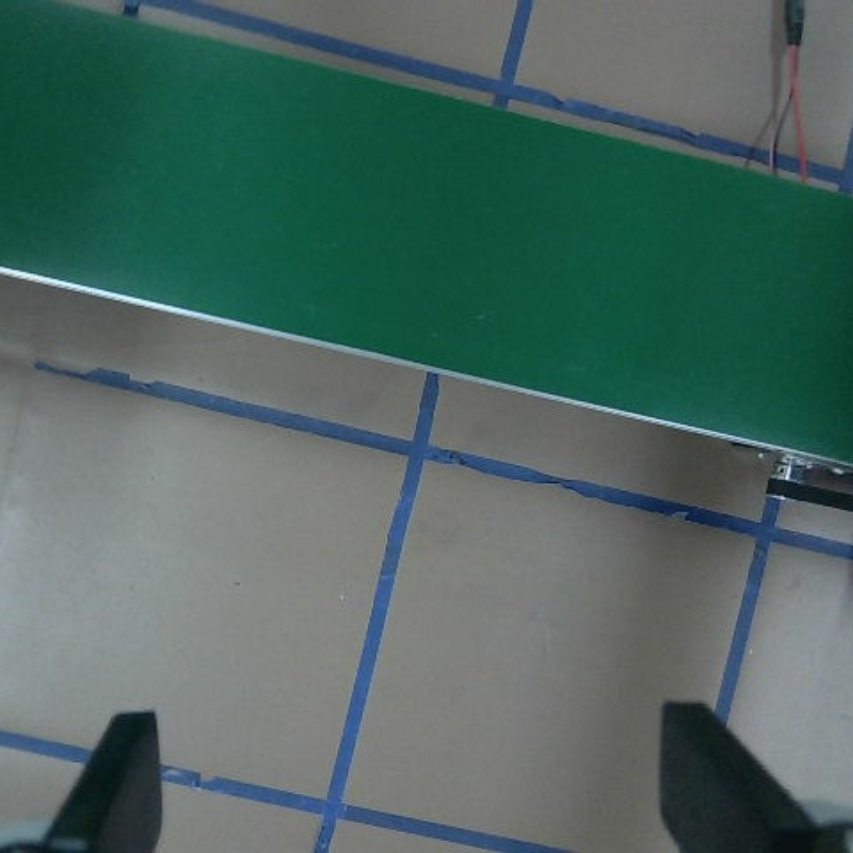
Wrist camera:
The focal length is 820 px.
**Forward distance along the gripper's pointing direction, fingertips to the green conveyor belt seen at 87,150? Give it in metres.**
0.306

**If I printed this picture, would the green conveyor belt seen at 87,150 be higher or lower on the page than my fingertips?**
higher

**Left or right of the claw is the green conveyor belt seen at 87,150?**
left

